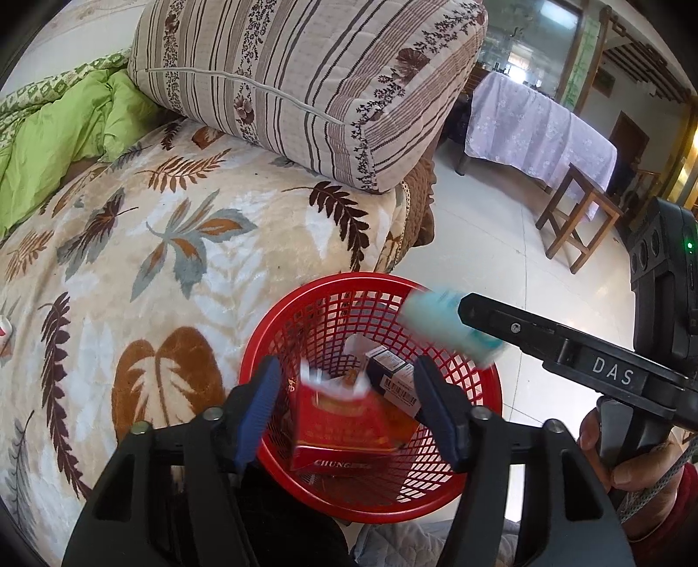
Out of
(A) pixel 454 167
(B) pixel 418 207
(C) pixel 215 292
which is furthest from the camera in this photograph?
(A) pixel 454 167

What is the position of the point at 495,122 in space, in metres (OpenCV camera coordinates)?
(0.876, -0.995, 1.179)

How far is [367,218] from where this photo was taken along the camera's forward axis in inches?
13.33

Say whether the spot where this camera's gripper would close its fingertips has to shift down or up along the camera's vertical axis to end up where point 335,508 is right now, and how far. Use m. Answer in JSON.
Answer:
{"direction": "down", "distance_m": 0.097}

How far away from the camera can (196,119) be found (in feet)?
1.466

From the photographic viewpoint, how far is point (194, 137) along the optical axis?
44.8 centimetres

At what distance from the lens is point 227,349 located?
19.8cm

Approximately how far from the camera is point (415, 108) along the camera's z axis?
0.755 feet

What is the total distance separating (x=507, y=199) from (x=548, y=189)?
713 mm

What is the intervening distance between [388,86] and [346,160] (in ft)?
0.355

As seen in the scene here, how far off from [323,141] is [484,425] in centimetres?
32.8

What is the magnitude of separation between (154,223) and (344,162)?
0.254 meters

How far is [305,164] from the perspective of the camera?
359 millimetres

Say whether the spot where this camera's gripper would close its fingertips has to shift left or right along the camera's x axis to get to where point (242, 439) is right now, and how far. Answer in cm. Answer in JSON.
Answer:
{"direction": "left", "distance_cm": 3.1}

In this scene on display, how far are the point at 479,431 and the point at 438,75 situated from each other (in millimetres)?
310

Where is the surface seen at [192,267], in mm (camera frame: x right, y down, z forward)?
(-152, -22, 231)

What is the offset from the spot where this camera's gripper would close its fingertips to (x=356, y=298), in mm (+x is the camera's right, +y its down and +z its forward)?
(9, -27, 129)

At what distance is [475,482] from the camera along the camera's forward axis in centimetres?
4.7

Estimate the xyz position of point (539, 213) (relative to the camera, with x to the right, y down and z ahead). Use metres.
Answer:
(1.319, -0.528, 1.444)

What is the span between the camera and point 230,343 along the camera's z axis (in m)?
0.201

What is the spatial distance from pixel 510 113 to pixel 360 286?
1.619 meters

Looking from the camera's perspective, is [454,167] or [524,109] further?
[454,167]

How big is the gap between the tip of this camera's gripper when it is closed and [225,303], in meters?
0.140

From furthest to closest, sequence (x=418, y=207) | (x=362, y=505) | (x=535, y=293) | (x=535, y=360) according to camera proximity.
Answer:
1. (x=535, y=293)
2. (x=535, y=360)
3. (x=418, y=207)
4. (x=362, y=505)

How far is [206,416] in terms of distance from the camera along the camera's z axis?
7.1 centimetres

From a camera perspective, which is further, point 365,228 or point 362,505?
point 365,228

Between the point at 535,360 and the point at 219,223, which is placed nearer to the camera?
the point at 219,223
